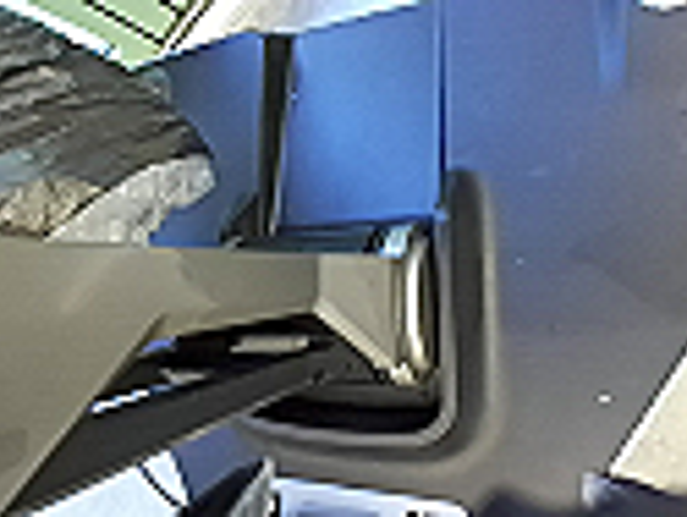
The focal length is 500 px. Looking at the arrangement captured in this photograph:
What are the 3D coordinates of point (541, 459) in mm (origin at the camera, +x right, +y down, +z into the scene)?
(145, 147, 358)

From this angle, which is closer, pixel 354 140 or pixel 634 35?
pixel 634 35

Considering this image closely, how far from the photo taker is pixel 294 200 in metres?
0.508

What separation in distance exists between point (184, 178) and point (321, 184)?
16.0cm

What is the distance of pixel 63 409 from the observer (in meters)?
0.148

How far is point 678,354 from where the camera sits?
1.097ft

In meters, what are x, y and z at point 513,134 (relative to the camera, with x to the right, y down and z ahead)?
(0.135, -0.098, 0.387)

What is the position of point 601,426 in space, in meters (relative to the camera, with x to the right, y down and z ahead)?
(0.184, 0.120, 0.347)

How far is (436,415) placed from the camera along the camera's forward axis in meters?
0.376

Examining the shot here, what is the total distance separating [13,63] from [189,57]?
0.937 ft

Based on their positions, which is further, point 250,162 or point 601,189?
point 250,162

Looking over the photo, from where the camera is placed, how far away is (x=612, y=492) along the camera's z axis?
0.089m

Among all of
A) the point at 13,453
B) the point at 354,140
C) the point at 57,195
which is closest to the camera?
the point at 13,453

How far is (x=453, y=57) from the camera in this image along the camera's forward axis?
0.414 m

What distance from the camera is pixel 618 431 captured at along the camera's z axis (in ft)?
1.127

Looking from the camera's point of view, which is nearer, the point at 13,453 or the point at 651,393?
the point at 13,453

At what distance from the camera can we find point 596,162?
0.364 metres

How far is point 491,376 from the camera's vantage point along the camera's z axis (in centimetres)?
37.3

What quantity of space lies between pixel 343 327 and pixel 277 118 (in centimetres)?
31.2

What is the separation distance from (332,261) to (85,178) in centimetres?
15.8

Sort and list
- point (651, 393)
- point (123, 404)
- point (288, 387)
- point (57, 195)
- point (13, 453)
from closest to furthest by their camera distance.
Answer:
point (13, 453) < point (123, 404) < point (288, 387) < point (57, 195) < point (651, 393)

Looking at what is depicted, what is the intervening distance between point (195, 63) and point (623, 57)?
1.373 ft

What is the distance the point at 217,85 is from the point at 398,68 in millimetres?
201
